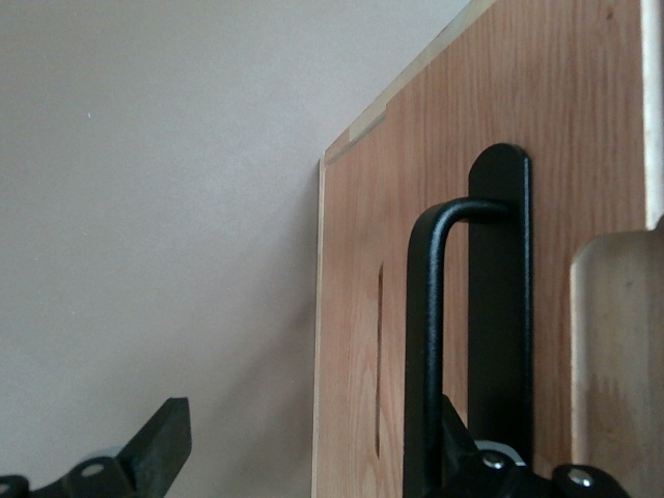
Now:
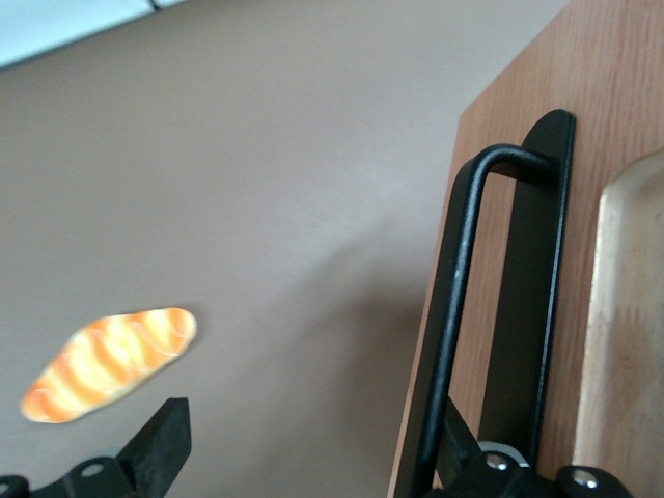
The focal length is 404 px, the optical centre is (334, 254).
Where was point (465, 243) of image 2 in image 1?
moved
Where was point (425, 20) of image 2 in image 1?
out of view
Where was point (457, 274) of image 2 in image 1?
moved
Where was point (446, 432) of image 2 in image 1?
on the gripper
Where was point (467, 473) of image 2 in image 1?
on the gripper
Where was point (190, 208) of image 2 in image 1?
out of view
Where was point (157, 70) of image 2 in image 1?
out of view
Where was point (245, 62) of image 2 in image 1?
out of view
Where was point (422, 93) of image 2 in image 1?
[194, 25]
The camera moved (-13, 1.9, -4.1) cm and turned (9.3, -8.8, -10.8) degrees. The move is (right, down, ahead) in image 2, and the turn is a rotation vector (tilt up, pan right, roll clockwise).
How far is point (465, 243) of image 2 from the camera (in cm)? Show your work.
Match in image 1: it moved, so can't triangulate
Depth by eye ≈ 12.5 cm
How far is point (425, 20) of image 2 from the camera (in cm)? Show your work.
Match in image 1: out of view, so can't triangulate
Depth by eye ≈ 46.7 cm
